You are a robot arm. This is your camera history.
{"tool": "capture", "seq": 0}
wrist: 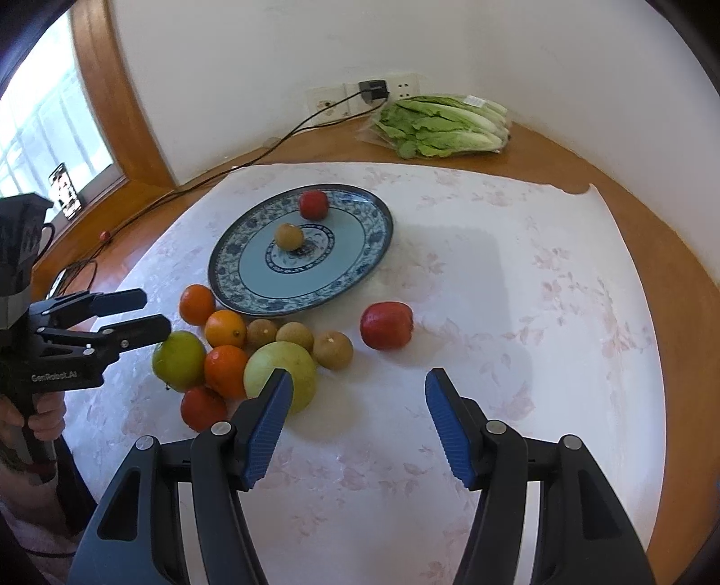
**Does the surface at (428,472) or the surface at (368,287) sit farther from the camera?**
The surface at (368,287)

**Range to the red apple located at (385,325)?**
Approximately 16.2cm

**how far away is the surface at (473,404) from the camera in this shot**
Approximately 8.8cm

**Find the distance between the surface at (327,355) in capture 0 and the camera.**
Approximately 16.2cm

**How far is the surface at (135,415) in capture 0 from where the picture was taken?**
Approximately 16.6cm

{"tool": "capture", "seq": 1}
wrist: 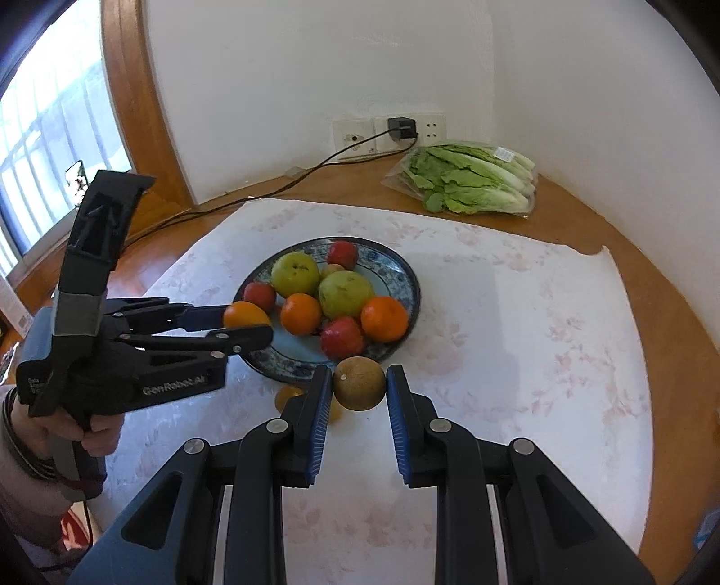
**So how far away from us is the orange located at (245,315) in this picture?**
Approximately 19.4cm

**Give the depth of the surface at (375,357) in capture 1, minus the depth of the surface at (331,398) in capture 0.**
3.7cm

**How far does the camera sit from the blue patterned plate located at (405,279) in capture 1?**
Approximately 25.6cm

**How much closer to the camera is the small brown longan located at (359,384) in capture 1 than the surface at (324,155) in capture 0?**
29.1cm

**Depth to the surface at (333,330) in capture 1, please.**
Approximately 20.2cm

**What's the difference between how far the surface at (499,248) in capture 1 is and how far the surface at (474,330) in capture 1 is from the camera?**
Approximately 7.3cm

